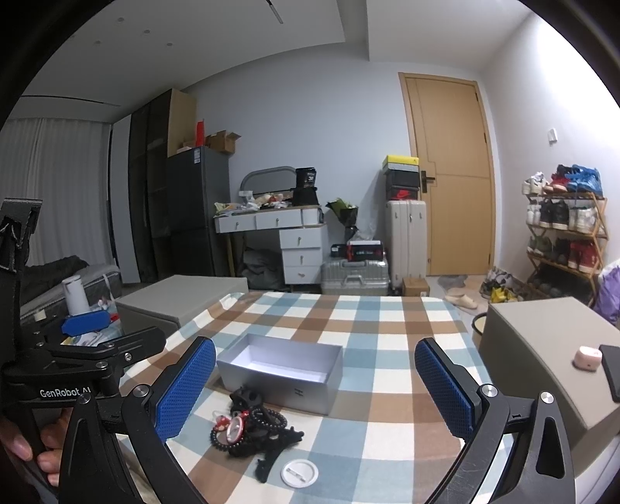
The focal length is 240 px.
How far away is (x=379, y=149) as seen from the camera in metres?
1.995

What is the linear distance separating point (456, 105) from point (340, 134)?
50.31 inches

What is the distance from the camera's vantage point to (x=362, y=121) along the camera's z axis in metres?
1.945

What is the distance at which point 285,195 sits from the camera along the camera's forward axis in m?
2.130

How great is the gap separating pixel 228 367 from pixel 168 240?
241.1cm

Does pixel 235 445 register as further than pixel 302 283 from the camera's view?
No

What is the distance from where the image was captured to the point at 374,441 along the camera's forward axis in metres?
0.239

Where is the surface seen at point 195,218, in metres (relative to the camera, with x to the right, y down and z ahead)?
(-1.129, -0.472, 1.986)

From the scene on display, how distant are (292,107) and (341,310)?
2243 mm

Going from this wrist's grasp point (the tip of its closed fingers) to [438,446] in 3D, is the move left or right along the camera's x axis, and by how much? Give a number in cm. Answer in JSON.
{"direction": "right", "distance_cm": 15.0}

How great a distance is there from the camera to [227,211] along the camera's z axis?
200.6 cm

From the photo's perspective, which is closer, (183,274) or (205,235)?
(205,235)

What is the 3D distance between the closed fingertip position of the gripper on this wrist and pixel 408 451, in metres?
0.232

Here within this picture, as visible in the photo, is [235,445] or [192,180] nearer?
[235,445]

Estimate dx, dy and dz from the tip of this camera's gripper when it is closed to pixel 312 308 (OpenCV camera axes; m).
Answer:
(-0.015, 0.075, 0.549)

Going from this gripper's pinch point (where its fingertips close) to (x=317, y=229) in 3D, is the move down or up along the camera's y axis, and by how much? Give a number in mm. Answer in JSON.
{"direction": "up", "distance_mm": 347}

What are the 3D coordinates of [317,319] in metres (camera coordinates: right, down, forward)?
(0.002, 0.129, 0.609)

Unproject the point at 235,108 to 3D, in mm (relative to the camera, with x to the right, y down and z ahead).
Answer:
(-916, -1796, 2116)

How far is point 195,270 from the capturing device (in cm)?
214.8

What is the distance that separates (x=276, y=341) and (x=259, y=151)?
231.2 cm

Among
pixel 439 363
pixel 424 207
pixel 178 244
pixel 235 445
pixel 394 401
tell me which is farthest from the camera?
pixel 178 244

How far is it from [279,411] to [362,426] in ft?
0.405

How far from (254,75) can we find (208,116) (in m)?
0.727

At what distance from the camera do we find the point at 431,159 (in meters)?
1.915

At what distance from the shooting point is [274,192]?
87.21 inches

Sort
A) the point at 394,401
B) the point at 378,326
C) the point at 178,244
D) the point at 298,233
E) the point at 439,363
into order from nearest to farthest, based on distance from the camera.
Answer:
the point at 439,363
the point at 394,401
the point at 378,326
the point at 298,233
the point at 178,244

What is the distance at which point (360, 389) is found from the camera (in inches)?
13.51
